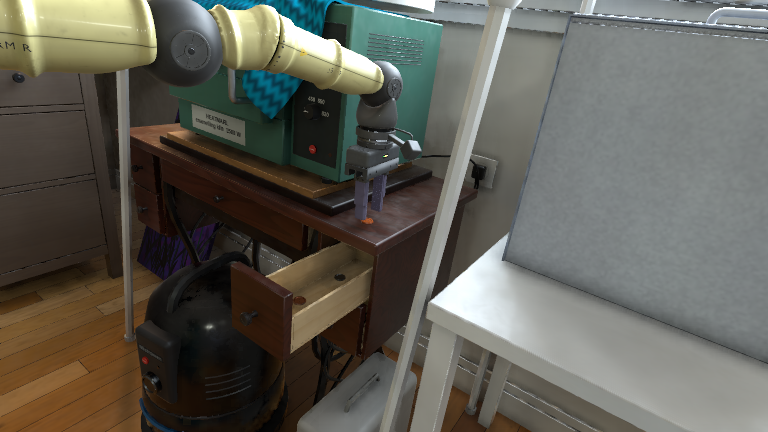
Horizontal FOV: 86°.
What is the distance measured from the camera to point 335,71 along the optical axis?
586 millimetres

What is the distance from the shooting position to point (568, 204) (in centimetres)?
64.4

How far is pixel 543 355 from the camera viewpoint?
20.20 inches

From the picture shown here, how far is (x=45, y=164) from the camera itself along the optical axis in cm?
142.8

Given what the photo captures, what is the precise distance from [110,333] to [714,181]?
5.746 feet

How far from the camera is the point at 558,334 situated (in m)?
0.556

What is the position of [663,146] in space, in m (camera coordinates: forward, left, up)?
(0.554, -0.376, 0.094)

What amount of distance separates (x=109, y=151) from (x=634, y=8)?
2747 mm

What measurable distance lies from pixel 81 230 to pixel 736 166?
1.942 metres

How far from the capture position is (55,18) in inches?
14.86

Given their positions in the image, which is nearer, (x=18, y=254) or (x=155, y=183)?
(x=155, y=183)

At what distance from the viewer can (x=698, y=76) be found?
515 millimetres

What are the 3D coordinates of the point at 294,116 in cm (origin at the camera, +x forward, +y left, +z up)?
(83.5, 18.2, 20.2)

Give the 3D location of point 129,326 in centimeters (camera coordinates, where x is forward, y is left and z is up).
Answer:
(141.0, 87.2, -37.9)

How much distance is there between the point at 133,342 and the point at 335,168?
3.752 ft

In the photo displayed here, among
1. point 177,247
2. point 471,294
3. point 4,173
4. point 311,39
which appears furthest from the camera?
point 177,247

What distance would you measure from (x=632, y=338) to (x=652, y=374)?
6.9cm

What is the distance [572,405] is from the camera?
1.220 metres

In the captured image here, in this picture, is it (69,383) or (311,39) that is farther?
(69,383)

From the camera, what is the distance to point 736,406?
0.474 meters

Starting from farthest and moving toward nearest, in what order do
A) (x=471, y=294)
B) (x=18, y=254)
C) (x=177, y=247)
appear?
(x=177, y=247)
(x=18, y=254)
(x=471, y=294)

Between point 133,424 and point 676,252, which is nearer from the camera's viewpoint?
point 676,252

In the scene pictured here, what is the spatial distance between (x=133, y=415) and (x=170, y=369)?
44.8 cm
